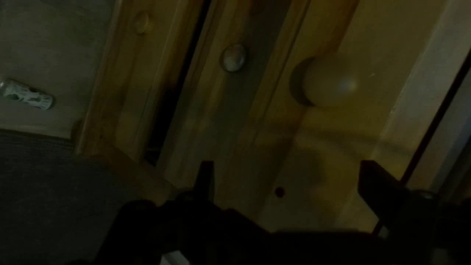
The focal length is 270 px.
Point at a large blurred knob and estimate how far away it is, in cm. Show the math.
Pixel: (331, 82)
Opposite edges: (322, 56), (337, 105)
Span in the image = sqrt((337 - 322)^2 + (105 - 56)^2) = 51 px
Physical span ≈ 4.2 cm
Distance from the camera = focal length * physical span / span in the image = 270 * 4.2 / 51 = 22.2 cm
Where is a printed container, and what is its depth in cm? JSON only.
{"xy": [27, 94], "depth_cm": 63.2}
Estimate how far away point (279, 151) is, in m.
0.254
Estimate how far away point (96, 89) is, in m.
0.676
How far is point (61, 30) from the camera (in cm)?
64.5
